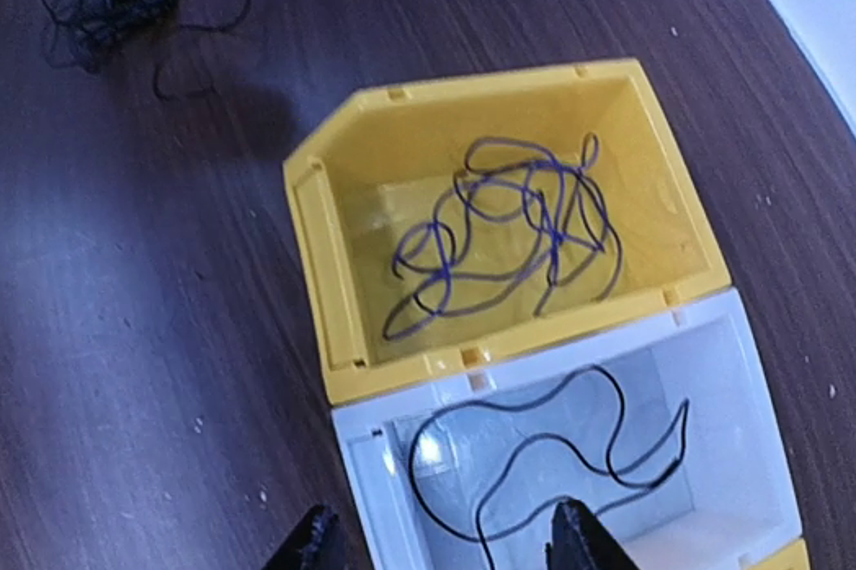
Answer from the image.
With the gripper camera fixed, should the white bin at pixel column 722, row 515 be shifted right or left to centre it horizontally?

Left.

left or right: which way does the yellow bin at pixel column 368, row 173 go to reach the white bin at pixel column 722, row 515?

Right.

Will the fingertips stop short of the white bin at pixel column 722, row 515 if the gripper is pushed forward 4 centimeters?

Yes.

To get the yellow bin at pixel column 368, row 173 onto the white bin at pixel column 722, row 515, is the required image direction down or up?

Down.

